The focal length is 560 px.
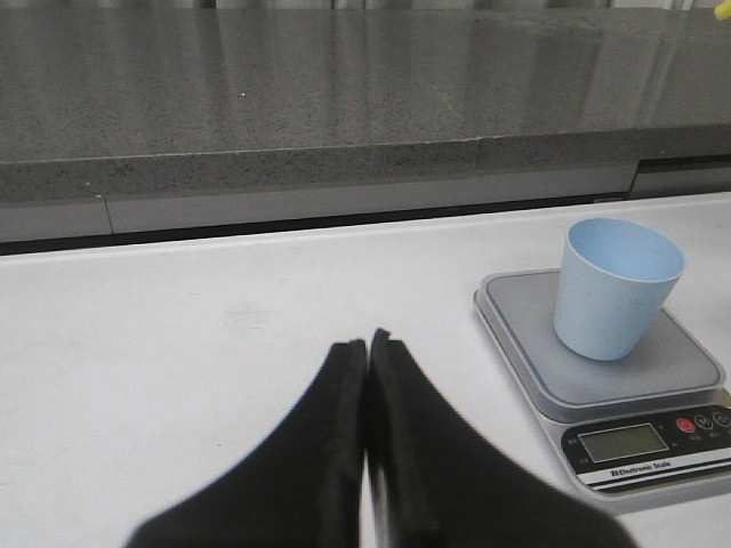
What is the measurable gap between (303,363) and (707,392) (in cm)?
29.0

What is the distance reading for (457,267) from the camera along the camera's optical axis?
554 millimetres

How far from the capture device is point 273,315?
485 mm

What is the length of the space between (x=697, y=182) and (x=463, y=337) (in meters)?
0.431

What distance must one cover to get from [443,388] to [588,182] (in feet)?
1.191

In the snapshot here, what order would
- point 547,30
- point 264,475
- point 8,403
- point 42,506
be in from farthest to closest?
point 547,30 → point 8,403 → point 42,506 → point 264,475

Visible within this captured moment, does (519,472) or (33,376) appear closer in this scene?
(519,472)

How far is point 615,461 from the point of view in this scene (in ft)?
1.162

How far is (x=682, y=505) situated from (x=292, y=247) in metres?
0.387

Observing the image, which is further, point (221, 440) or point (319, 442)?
point (221, 440)

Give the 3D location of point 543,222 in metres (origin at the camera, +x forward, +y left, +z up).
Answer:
(0.632, -0.199, 0.030)

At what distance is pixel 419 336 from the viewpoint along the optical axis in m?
0.471

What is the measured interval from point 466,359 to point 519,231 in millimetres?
215

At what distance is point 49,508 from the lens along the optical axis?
0.334 meters

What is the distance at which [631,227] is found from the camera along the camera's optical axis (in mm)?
405

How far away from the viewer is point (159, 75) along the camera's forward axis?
0.704m

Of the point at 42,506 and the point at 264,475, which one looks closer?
the point at 264,475

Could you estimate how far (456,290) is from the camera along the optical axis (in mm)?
524

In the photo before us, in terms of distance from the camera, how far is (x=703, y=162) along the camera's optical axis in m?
0.686

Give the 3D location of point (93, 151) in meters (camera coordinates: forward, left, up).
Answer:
(0.517, 0.250, 0.089)

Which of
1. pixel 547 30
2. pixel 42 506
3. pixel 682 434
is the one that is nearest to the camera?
pixel 42 506

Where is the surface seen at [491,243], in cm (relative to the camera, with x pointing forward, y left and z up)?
(59.1, -13.2, 0.5)

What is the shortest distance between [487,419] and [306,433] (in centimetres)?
34.8
